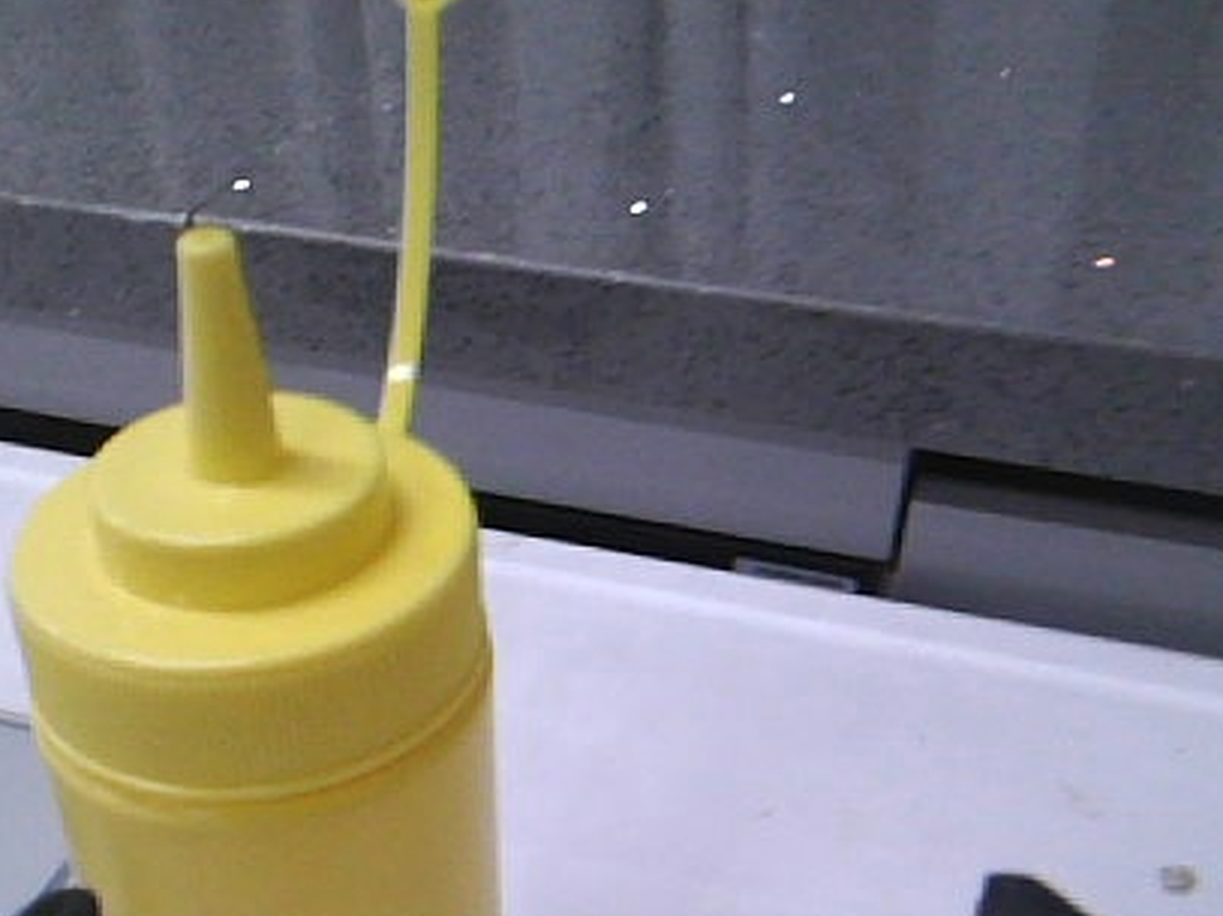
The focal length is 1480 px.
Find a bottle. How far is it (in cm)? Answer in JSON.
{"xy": [247, 596], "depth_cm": 17.7}
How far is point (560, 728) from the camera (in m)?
0.406
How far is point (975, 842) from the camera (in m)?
0.369
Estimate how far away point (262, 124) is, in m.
0.518
